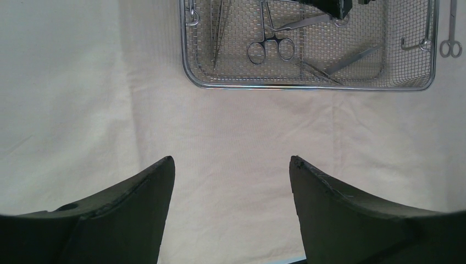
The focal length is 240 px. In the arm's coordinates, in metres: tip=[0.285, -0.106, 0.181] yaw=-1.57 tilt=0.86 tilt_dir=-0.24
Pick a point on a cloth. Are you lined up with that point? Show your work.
Cloth: pixel (105, 110)
Spot straight below the gripper: (199, 140)
Error right in the picture ≈ -0.110 m
Error up in the picture ≈ 0.038 m
Picture right, in the arm's axes = (cos(yaw), sin(yaw)) = (cos(-1.57), sin(-1.57)) = (0.001, -1.000)
Picture up, in the arm's axes = (-sin(yaw), cos(yaw)) = (1.000, 0.001)
Move = error right × picture right + error up × picture up = -0.110 × (0.001, -1.000) + 0.038 × (1.000, 0.001) = (0.038, 0.110) m
Goal = tip + move = (0.285, -0.106) + (0.038, 0.110) = (0.323, 0.004) m
Length of the move = √(0.038² + 0.110²) = 0.116 m
Lined up (within 0.02 m)? 0.116 ≥ 0.02, so no
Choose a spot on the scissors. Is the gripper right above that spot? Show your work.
Scissors: pixel (261, 43)
Spot straight below the gripper: (199, 140)
Error right in the picture ≈ 0.085 m
Error up in the picture ≈ 0.131 m
Picture right, in the arm's axes = (cos(yaw), sin(yaw)) = (cos(-1.57), sin(-1.57)) = (0.001, -1.000)
Picture up, in the arm's axes = (-sin(yaw), cos(yaw)) = (1.000, 0.001)
Move = error right × picture right + error up × picture up = 0.085 × (0.001, -1.000) + 0.131 × (1.000, 0.001) = (0.131, -0.085) m
Goal = tip + move = (0.285, -0.106) + (0.131, -0.085) = (0.416, -0.191) m
Length of the move = √(0.131² + (-0.085)²) = 0.156 m
Lined up (within 0.02 m)? 0.156 ≥ 0.02, so no
